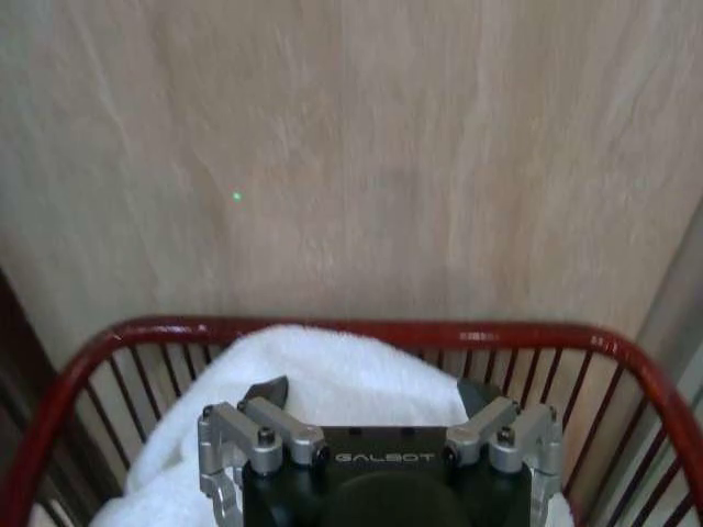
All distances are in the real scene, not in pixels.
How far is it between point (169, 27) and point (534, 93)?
0.672ft

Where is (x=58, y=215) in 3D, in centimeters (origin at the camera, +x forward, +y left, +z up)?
(22.8, 19.2, 2.4)

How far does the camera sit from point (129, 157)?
21.3 cm

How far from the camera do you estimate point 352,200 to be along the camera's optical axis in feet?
0.761

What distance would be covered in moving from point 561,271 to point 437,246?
0.323ft

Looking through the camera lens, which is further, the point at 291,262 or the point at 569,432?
the point at 569,432

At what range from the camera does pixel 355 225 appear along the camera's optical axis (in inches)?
9.45

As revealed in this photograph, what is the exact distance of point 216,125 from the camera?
8.19 inches

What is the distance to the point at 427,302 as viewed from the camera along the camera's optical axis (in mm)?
270

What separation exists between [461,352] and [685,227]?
0.172 metres

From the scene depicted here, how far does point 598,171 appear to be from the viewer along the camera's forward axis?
23.2 centimetres

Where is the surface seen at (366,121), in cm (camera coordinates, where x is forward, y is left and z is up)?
(21.1, -0.6, 6.4)

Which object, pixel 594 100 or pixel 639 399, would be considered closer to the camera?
pixel 594 100

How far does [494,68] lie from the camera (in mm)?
202

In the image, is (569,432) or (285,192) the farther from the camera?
(569,432)

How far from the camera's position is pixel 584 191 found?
0.779 ft

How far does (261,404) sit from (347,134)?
0.127 m

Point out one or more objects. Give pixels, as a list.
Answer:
- towel [328, 363]
